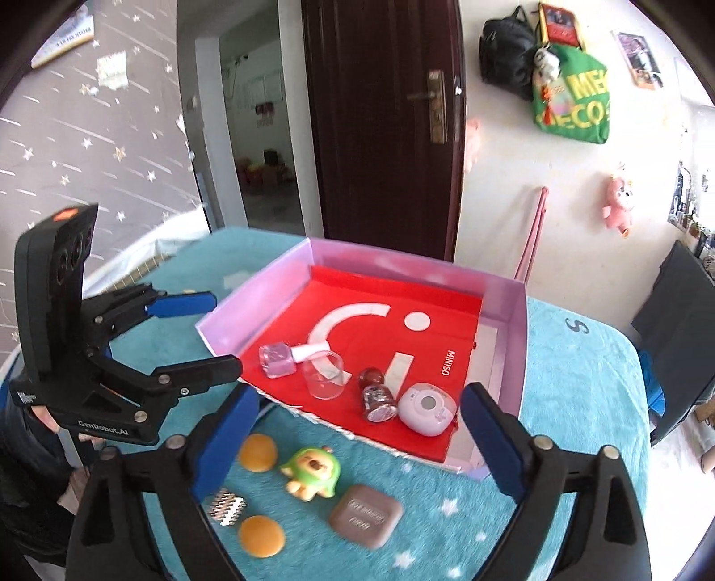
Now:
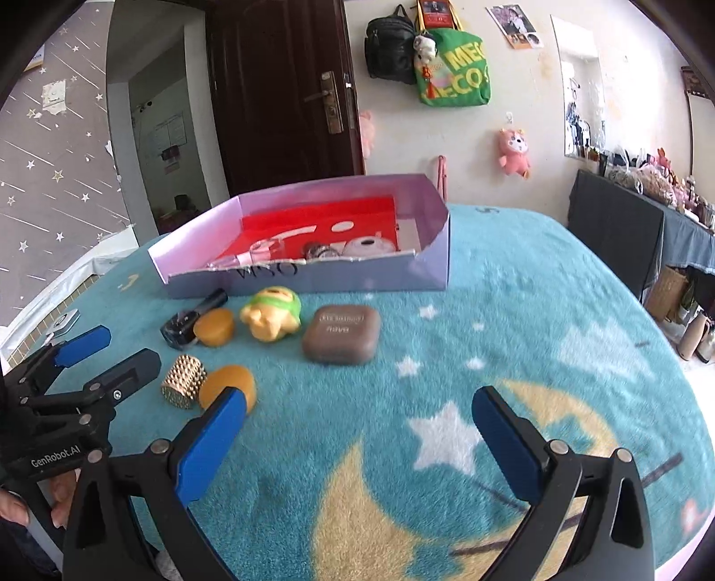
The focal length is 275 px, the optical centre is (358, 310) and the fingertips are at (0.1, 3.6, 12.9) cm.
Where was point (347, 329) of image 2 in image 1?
[367, 526]
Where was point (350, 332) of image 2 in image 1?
[369, 530]
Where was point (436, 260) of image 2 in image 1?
[478, 474]
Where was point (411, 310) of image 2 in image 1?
[436, 500]
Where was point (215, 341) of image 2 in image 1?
[256, 469]
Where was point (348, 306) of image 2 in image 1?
[379, 494]
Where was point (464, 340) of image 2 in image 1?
[460, 549]
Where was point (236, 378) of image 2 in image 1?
[267, 531]
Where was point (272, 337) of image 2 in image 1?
[306, 500]
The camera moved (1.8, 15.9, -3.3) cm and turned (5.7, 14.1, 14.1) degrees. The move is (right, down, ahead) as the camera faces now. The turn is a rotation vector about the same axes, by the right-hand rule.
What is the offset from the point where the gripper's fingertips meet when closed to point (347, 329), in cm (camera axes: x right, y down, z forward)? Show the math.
Match in image 1: (367, 526)
Lens distortion: too large to triangulate
Depth by eye ≈ 17.5 cm
Right of the camera = (x - centre x) × depth / focal length = (347 - 358) × 17.5 / 275 = -0.7 cm
Down from the camera = (y - centre y) × depth / focal length = (329 - 310) × 17.5 / 275 = 1.2 cm
Offset = (right, down, depth) - fingertips = (-0.7, 1.2, 17.5) - (0.1, 3.6, 12.9) = (-0.8, -2.4, 4.6) cm
Would the fingertips close on that exact spot? no
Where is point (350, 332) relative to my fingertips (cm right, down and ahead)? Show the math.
Match in image 1: (369, 530)
Lens distortion: too large to triangulate
Depth by eye ≈ 17.2 cm
Right of the camera = (x - centre x) × depth / focal length = (350 - 358) × 17.2 / 275 = -0.5 cm
Down from the camera = (y - centre y) × depth / focal length = (332 - 310) × 17.2 / 275 = 1.4 cm
Offset = (right, down, depth) - fingertips = (-0.5, 1.4, 17.2) - (0.1, 3.6, 12.9) = (-0.6, -2.2, 4.3) cm
Would the fingertips close on that exact spot? no
